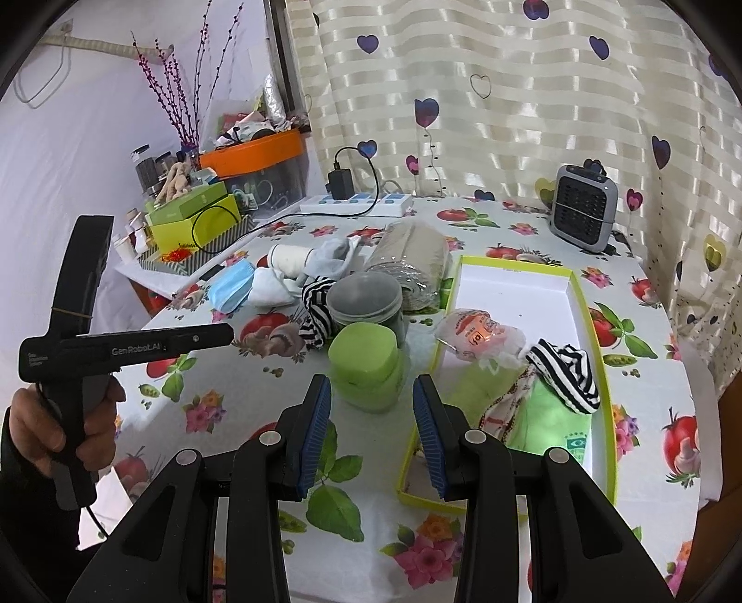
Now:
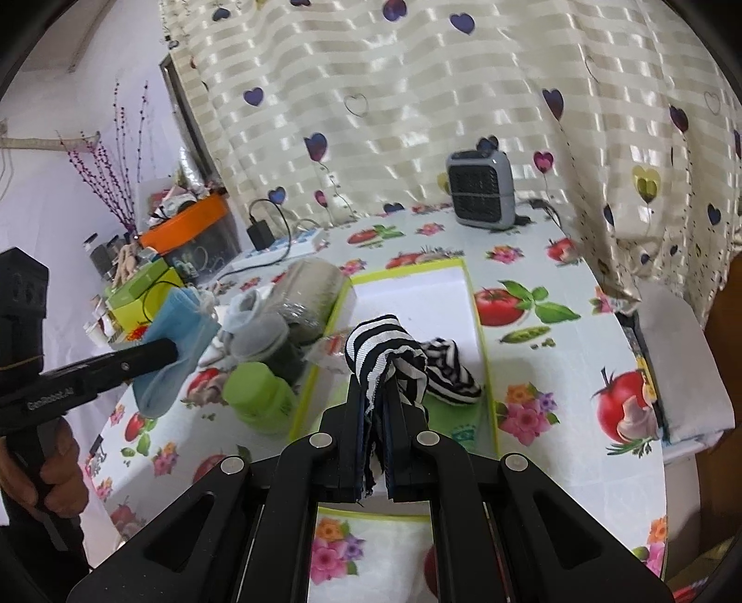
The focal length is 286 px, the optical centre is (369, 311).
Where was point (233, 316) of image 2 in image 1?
[323, 262]
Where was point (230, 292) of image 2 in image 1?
[297, 234]
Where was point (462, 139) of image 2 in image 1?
[570, 154]
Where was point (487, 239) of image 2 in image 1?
[579, 256]
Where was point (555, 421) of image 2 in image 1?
[637, 444]
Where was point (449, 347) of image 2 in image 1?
[581, 356]
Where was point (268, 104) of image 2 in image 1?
[382, 55]
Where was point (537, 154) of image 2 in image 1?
[630, 191]
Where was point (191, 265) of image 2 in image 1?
[253, 197]
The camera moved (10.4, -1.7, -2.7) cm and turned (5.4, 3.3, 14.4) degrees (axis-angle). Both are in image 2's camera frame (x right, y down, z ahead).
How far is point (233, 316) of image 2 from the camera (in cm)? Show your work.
Same point in image 1: (323, 262)
Lens distortion: too large to triangulate
Depth: about 36.1 cm
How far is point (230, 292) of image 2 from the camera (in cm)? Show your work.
Same point in image 1: (297, 234)
Lens distortion: too large to triangulate
Depth: about 57.8 cm
